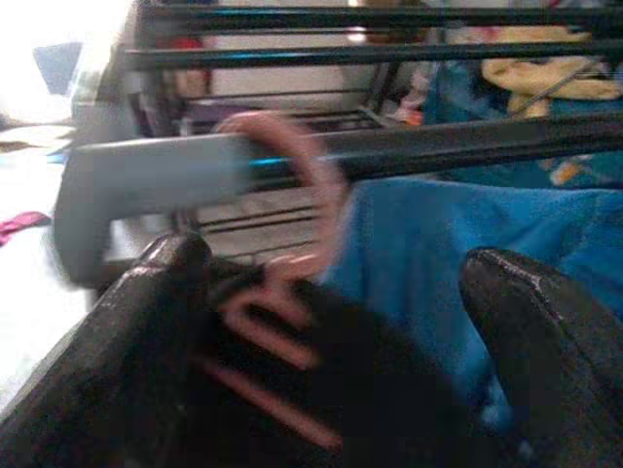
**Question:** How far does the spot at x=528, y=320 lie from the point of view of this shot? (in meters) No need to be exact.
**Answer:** about 0.07 meters

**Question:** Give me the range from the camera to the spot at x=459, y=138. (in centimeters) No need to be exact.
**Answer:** about 16 centimeters

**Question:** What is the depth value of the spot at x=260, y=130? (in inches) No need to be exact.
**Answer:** about 5 inches

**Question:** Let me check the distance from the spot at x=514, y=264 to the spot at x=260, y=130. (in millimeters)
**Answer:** about 82 millimeters

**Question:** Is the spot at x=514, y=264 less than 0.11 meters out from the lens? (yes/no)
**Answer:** yes

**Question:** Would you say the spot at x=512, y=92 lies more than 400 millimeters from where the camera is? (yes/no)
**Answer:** yes

